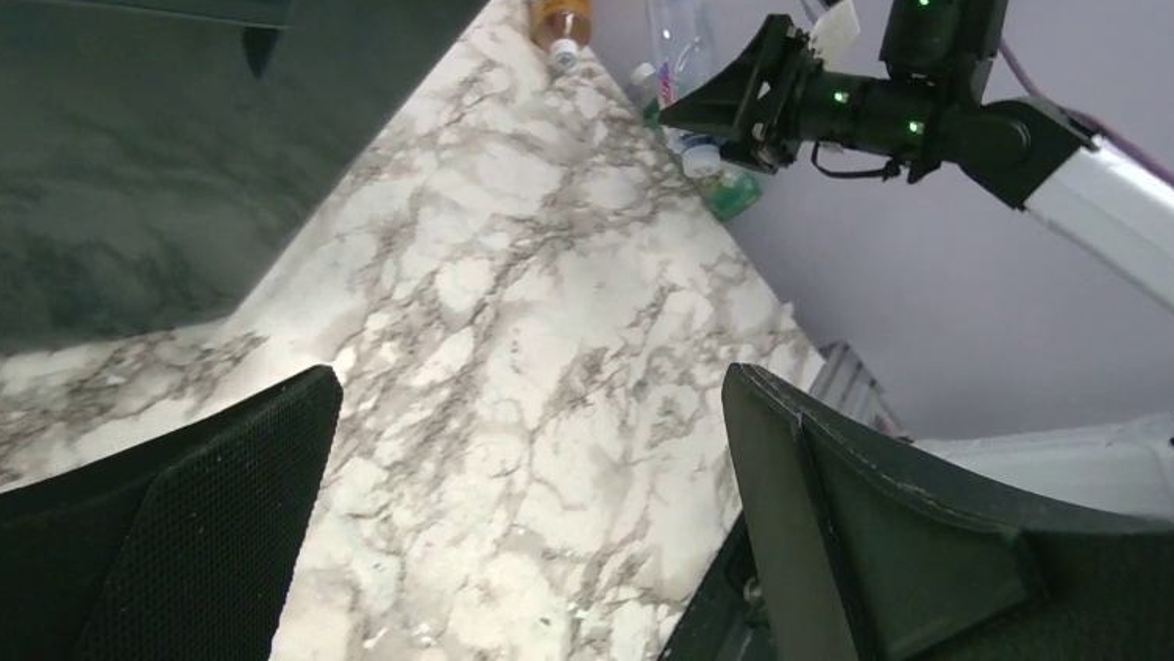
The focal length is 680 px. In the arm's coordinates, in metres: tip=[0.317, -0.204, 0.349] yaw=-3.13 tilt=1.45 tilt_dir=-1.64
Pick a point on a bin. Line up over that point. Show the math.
Bin: at (158, 60)
Where the gripper would land: (214, 582)
Offset right in the image ~ -0.093 m
Offset up in the image ~ 0.096 m
Image right, in the arm's axes = (cos(yaw), sin(yaw)) = (cos(-3.13), sin(-3.13)) = (-1.000, -0.012)
Image up, in the arm's axes = (-sin(yaw), cos(yaw)) = (0.012, -1.000)
Move = offset right * image right + offset up * image up = -0.093 * (-1.000, -0.012) + 0.096 * (0.012, -1.000) = (0.094, -0.095) m
New position = tip + move = (0.317, -0.204) + (0.094, -0.095) = (0.411, -0.299) m
Distance to move = sqrt(0.094**2 + (-0.095)**2) = 0.134 m
Lined up to begin with (within 0.02 m)? 0.134 >= 0.02, so no
